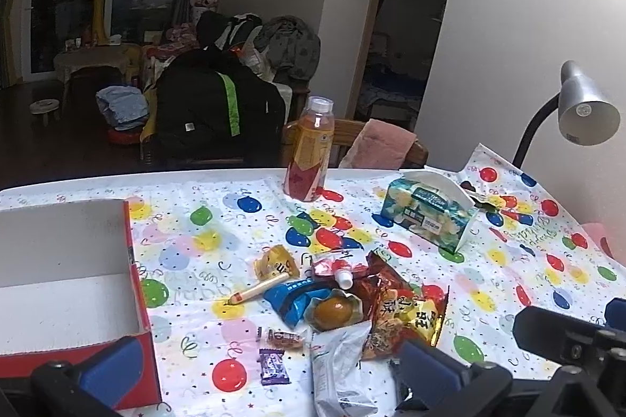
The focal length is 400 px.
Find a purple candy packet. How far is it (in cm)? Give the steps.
Pixel: (275, 374)
Edge pixels: (272, 349), (275, 384)
Size in the image = √((275 - 272)² + (384 - 349)²) = 35 px
True size ≈ 3.7 cm
Distance = focal length · true size / size in the image = 400 · 3.7 / 35 = 42.3 cm
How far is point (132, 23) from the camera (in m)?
4.004
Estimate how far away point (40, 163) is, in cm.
221.2
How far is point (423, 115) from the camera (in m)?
1.381
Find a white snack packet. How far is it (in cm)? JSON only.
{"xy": [342, 398], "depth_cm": 34.2}
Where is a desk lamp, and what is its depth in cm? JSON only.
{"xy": [588, 119], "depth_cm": 56.6}
